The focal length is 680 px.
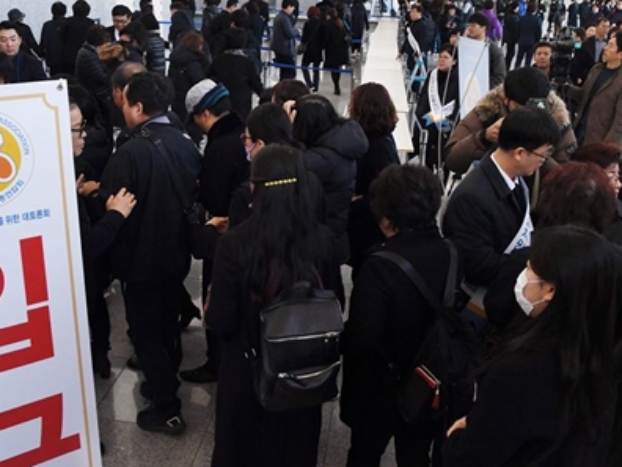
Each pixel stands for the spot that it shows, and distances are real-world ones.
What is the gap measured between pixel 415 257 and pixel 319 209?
0.36m

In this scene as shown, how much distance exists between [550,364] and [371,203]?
0.90 meters

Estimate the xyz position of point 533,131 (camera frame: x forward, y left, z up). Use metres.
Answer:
(2.51, -0.81, 0.37)

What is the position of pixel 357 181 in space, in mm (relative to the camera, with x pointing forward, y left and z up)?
(3593, -241, 274)

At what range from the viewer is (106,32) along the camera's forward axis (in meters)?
5.93

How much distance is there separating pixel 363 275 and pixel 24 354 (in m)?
1.08

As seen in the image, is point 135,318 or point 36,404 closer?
point 36,404

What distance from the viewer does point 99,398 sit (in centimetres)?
348

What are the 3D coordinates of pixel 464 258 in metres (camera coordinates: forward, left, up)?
(2.55, -0.56, -0.09)

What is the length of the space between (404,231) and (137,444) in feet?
5.71

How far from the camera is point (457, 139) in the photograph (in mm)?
4053

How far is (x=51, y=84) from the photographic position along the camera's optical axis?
197 centimetres

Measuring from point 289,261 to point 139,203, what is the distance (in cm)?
107

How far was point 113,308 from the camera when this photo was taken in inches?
172

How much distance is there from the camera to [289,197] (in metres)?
2.02

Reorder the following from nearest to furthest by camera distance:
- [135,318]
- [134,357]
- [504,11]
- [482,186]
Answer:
[482,186] < [135,318] < [134,357] < [504,11]

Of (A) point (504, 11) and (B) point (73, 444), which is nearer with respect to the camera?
(B) point (73, 444)

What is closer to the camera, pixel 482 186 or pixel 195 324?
pixel 482 186

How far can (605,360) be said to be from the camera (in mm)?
1601

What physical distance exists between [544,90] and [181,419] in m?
2.54

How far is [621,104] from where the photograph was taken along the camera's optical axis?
17.2ft

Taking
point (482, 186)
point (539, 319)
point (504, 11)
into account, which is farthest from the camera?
point (504, 11)

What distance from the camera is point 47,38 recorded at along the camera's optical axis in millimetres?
7288
